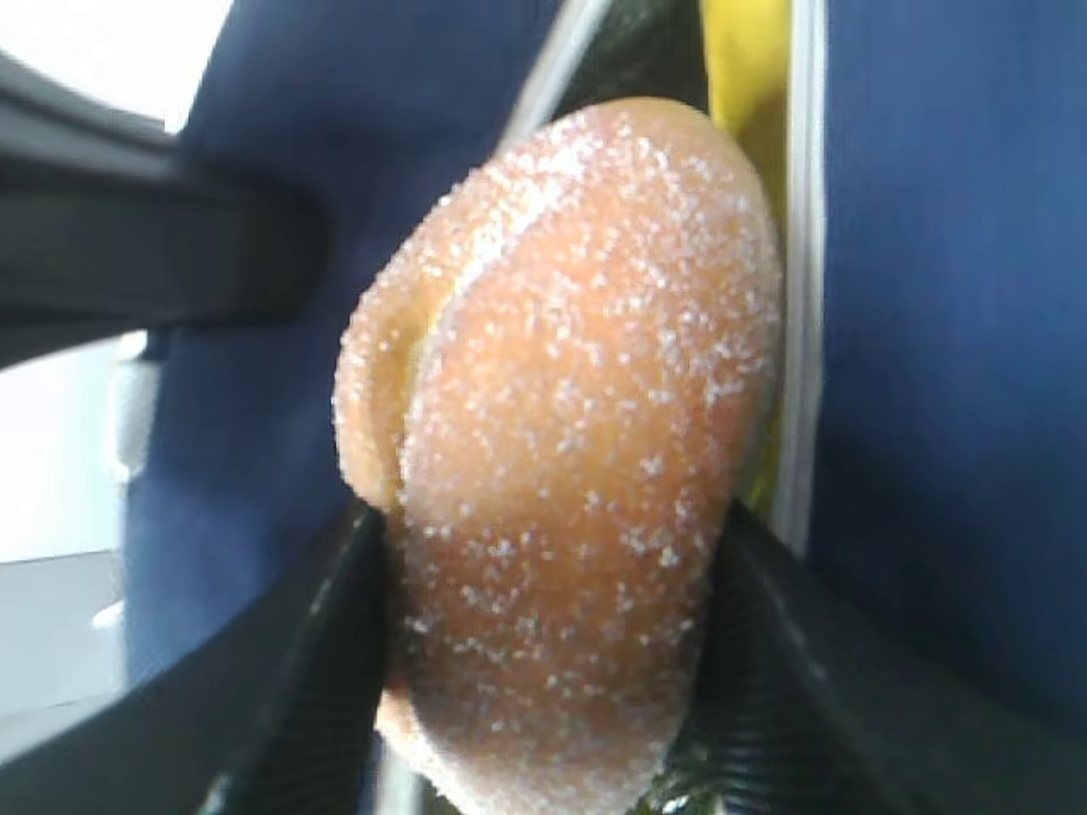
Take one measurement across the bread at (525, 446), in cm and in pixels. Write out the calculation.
True span ≈ 5.2 cm
Endpoints: (334, 396), (731, 500)
Span in the image = sqrt((731 - 334)^2 + (500 - 396)^2) = 410 px
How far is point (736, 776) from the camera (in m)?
0.097
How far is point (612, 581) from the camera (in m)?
0.096
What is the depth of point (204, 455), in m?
0.145
